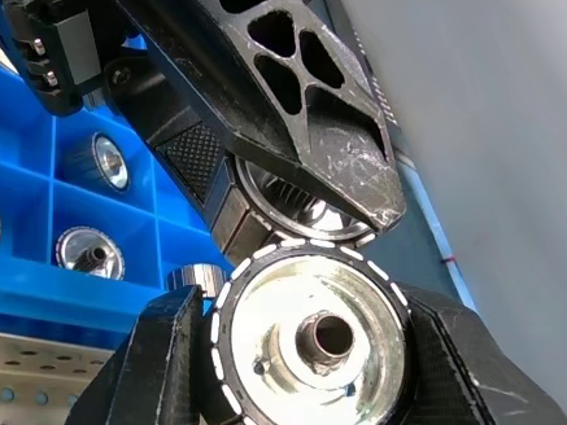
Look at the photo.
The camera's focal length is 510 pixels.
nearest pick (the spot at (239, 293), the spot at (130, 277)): the spot at (239, 293)
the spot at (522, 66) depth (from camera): 632 mm
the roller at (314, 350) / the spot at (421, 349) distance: 17 mm
